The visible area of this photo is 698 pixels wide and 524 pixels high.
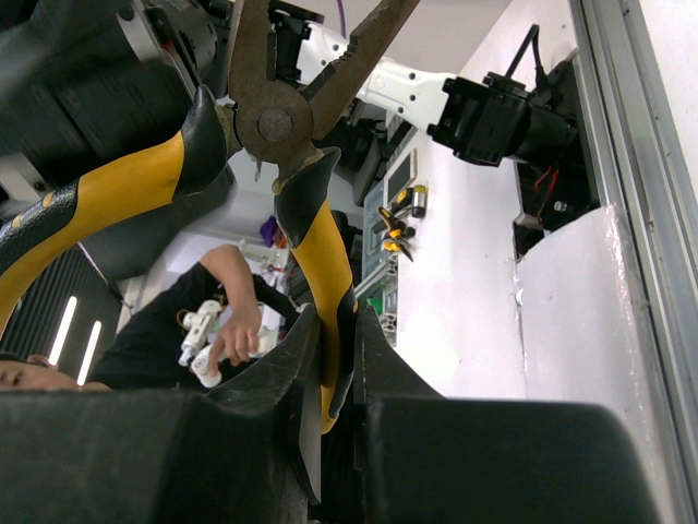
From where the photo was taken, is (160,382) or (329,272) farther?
(160,382)

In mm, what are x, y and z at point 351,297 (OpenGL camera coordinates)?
(-2, -11, -128)

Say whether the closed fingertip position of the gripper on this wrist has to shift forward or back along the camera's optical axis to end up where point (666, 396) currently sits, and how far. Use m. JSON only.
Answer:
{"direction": "forward", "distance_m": 0.178}

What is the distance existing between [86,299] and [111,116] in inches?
163.55

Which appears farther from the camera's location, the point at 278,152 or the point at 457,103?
the point at 457,103

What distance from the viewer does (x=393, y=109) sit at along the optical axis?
47.0 cm

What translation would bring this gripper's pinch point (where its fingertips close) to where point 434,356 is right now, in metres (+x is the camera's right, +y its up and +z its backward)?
(0.127, -0.137, -0.534)

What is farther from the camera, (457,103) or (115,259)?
(457,103)

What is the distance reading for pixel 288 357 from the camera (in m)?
0.094

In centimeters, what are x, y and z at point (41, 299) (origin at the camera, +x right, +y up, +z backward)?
(-240.1, -30.9, -320.9)

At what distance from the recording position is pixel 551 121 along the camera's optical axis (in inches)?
17.76

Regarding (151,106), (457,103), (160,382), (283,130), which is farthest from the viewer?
(160,382)

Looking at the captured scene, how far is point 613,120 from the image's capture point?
0.423 m

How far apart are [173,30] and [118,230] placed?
3.26 inches

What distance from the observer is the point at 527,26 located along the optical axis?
0.592 metres

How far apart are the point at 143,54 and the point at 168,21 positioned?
0.75 inches

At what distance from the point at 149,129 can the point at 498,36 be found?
0.648 metres

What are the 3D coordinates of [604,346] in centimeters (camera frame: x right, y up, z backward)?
(22.0, -7.8, -37.9)

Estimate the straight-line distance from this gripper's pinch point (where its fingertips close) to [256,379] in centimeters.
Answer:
6.9

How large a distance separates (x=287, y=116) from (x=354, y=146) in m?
2.662

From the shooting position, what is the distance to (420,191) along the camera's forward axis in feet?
2.706

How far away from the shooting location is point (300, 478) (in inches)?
3.32

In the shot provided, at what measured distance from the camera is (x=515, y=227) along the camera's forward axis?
1.789 feet

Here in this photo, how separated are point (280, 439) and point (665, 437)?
1.195 feet

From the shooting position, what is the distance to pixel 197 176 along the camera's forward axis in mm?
104

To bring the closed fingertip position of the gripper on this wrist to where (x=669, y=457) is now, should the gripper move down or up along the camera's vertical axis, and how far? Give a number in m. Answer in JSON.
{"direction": "down", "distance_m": 0.126}

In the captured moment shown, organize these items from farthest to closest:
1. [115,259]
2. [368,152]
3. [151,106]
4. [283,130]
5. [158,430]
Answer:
[368,152] > [151,106] > [115,259] > [283,130] > [158,430]
